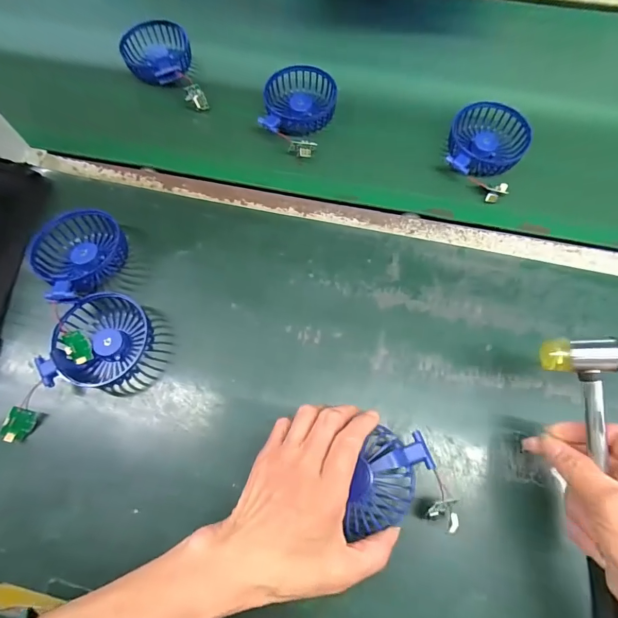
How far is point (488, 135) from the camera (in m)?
0.442
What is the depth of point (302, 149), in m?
0.453
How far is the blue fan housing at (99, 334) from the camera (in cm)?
37.4
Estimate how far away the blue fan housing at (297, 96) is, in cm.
48.1
